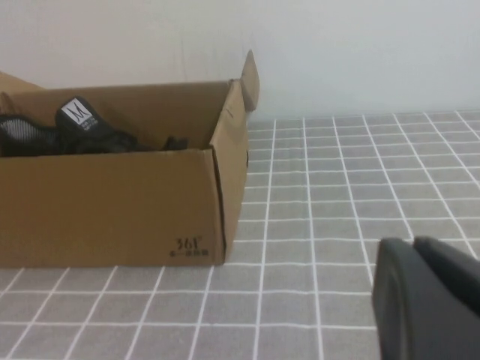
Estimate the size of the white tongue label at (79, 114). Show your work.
Physical size ≈ 2.8 cm
Opposite edges: (68, 103), (85, 121)
Size in pixels = √((85 − 68)² + (121 − 103)²) = 25 px
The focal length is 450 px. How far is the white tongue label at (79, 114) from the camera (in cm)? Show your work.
Depth = focal length × physical size / size in pixels = 450 × 2.8 / 25 = 50.4 cm
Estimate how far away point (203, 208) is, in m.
0.402
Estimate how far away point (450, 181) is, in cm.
54.3
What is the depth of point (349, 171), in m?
0.588
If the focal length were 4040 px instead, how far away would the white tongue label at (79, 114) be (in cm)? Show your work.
Depth = focal length × physical size / size in pixels = 4040 × 2.8 / 25 = 452.5 cm
